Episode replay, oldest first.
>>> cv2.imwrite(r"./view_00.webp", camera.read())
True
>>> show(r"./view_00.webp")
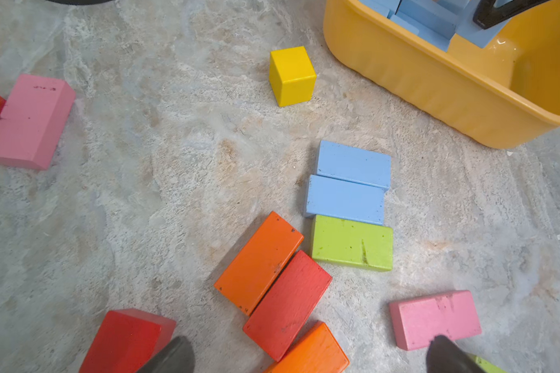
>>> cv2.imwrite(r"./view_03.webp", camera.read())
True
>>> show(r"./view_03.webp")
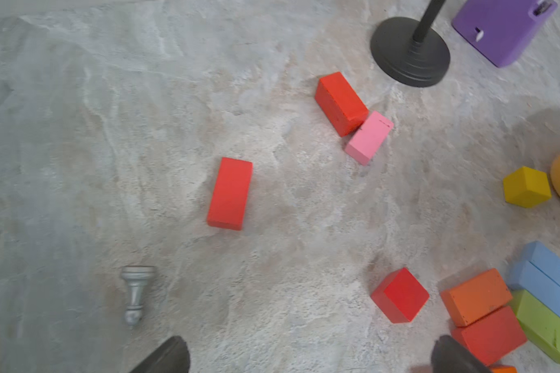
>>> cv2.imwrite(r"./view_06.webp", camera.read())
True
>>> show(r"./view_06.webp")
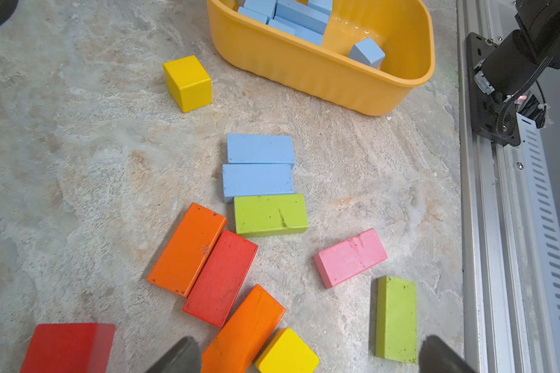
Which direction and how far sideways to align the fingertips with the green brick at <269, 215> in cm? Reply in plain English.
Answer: It's 3.5 cm to the left.
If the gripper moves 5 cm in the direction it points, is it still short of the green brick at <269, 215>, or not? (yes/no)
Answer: Yes
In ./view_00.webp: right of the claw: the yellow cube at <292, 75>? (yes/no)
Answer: No
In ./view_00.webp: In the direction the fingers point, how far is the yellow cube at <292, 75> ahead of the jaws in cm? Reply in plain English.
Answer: 15.7 cm more.
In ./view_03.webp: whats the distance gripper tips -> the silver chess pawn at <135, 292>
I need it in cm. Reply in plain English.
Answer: I estimate 16.4 cm.
